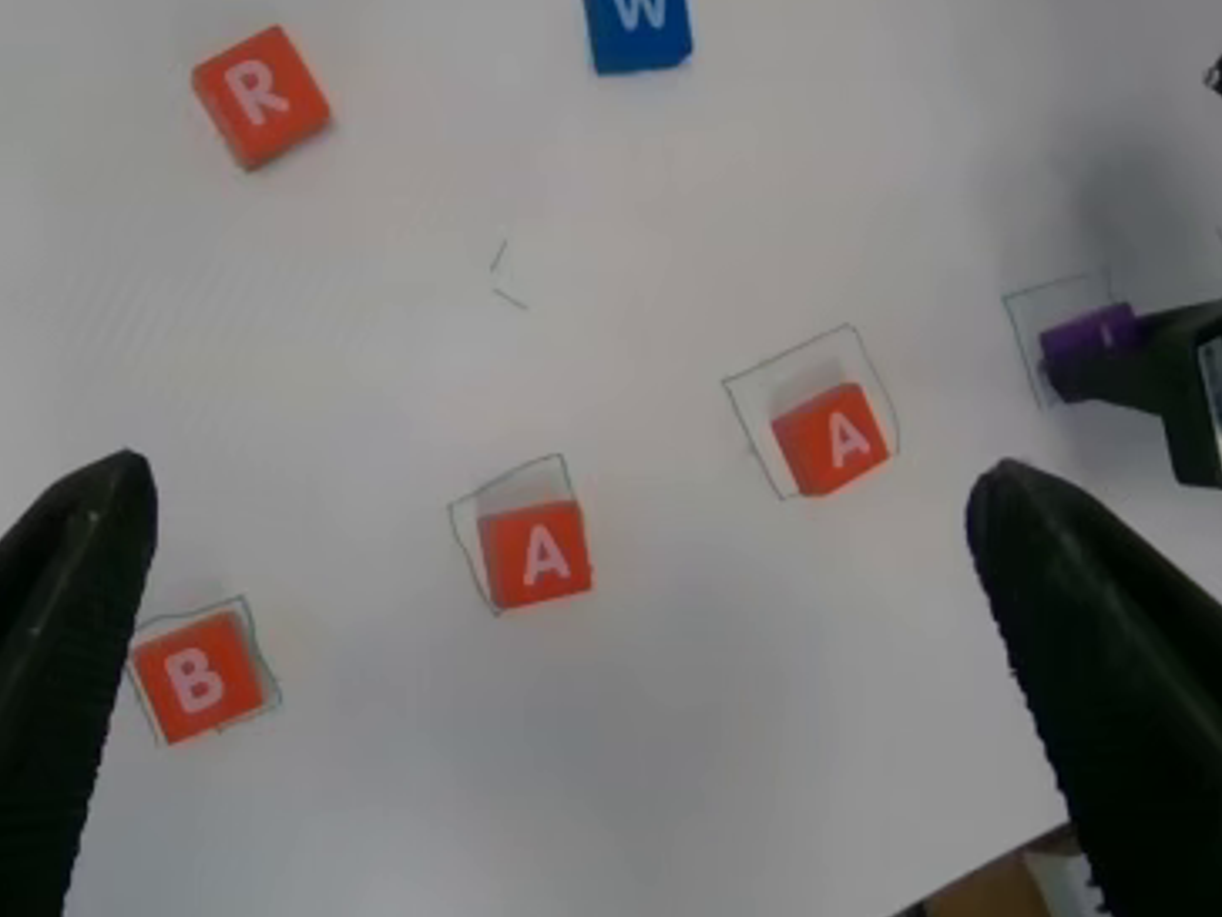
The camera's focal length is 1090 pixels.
Prompt: Judging by the image, how wide do you think the block @ column 256, row 85 is?
Response: 3.2 cm

Prompt: what depth is the block @ column 256, row 85 at
Response: 31.4 cm

